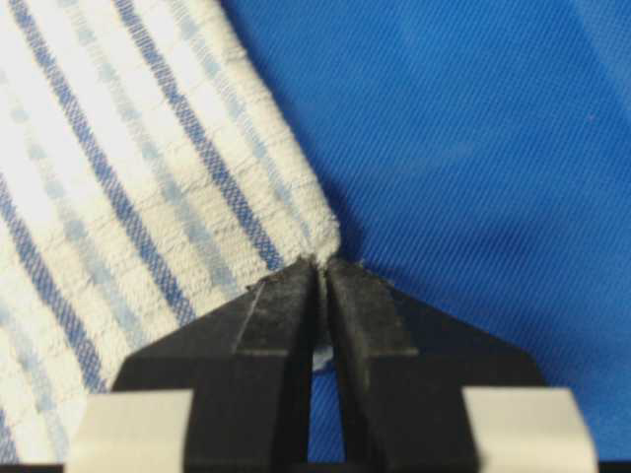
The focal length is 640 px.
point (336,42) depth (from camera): 17 cm
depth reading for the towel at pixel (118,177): 17 cm
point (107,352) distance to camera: 17 cm
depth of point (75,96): 18 cm
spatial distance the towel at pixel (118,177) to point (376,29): 8 cm
